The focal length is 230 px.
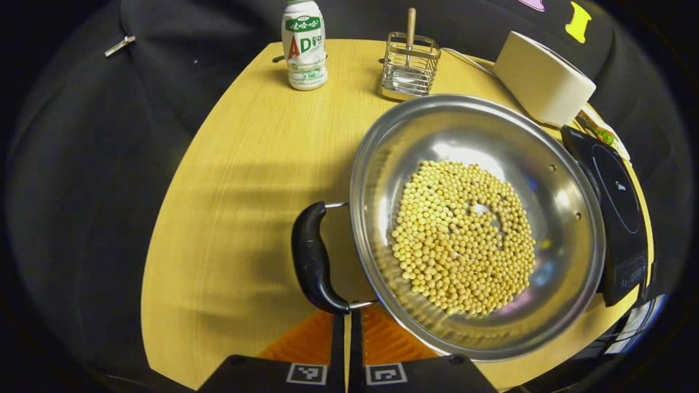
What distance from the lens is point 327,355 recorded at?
75 millimetres

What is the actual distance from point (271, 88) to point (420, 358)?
1.343 feet

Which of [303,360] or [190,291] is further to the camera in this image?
[190,291]

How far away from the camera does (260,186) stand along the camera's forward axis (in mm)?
228

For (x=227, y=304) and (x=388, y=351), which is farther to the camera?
(x=227, y=304)

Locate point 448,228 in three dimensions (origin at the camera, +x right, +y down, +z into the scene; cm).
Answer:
(9.5, 3.4, 20.3)

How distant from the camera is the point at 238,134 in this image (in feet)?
0.873

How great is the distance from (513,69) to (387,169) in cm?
44.1

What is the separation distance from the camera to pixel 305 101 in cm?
30.7

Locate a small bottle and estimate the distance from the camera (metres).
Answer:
[304, 40], 0.238 metres

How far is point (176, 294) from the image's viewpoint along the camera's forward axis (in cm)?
15.7

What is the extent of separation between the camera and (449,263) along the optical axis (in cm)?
18.4

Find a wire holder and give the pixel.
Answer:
(409,65)

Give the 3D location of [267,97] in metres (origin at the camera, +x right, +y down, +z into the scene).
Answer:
(-0.126, -0.174, 0.310)

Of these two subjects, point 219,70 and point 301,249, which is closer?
point 301,249

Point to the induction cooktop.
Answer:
(618, 202)

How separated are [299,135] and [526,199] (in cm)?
29.5

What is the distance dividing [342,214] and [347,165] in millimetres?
65

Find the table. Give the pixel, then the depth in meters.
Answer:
(232, 173), 0.233 meters

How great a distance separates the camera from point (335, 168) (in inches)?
9.67

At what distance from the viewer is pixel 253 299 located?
0.547 feet

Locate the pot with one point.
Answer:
(538, 152)

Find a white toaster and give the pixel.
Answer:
[542, 76]
